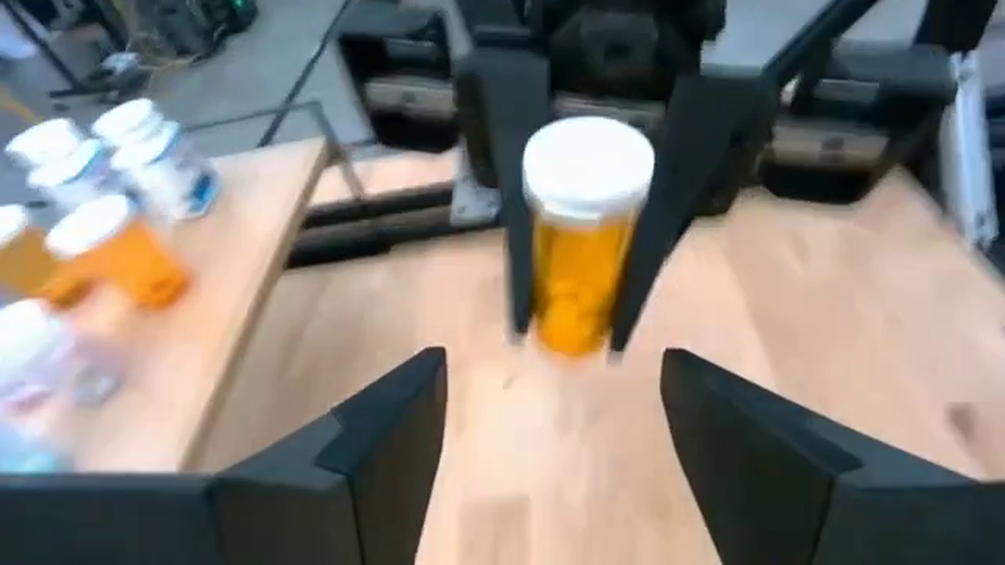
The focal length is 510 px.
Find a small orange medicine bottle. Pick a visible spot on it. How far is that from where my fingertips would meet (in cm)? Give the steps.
Where the fingertips would meet: at (553, 376), depth: about 11.0 cm
Small orange medicine bottle: at (588, 154), depth: about 10.1 cm
Ahead = object depth - fingertip depth = 10.1 - 11.0 = -0.9 cm
Right of the fingertips: about 0.6 cm
Down from the fingertips: about -4.6 cm
Straight-line distance = sqrt(ahead^2 + right^2 + down^2) = sqrt((-0.9)^2 + 0.6^2 + (-4.6)^2) = 4.7 cm
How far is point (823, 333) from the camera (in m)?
0.39
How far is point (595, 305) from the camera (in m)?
0.12
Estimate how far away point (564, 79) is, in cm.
16.1
